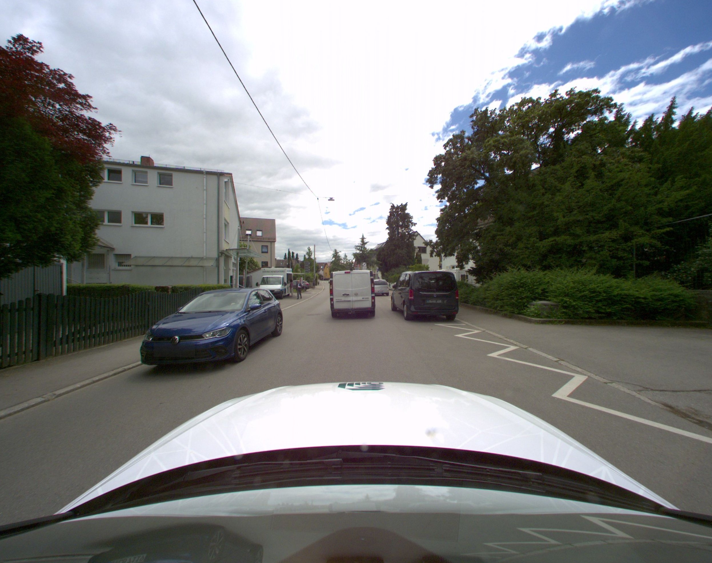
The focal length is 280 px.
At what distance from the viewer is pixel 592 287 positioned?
8790 millimetres

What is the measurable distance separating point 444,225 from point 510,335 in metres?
9.05

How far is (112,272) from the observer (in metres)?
17.3

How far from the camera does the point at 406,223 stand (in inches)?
1767

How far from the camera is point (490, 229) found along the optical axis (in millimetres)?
13066

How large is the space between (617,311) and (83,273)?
23703 mm

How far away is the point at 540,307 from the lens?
927 cm

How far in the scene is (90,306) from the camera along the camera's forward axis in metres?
6.68

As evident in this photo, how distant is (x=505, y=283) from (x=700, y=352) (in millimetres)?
5401

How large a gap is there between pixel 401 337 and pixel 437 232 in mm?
11169

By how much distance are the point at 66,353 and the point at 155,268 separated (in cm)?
1390

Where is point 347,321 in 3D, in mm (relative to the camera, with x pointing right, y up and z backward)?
(-319, -1463, -10251)

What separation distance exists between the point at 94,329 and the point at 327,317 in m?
7.08

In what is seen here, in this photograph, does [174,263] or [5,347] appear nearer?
[5,347]

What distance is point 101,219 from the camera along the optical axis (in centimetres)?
676

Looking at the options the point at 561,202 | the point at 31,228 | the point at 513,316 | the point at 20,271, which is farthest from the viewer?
the point at 561,202

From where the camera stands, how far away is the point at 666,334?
22.5ft

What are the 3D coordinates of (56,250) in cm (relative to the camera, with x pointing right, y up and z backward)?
(-608, 62, -564)

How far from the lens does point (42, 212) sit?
5.12 meters

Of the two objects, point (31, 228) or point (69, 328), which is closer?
point (31, 228)

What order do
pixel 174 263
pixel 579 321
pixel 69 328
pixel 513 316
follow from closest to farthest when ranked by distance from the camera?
1. pixel 69 328
2. pixel 579 321
3. pixel 513 316
4. pixel 174 263

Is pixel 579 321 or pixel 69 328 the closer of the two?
pixel 69 328

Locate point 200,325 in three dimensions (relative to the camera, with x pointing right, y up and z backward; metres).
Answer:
(-3.07, -0.85, -5.50)
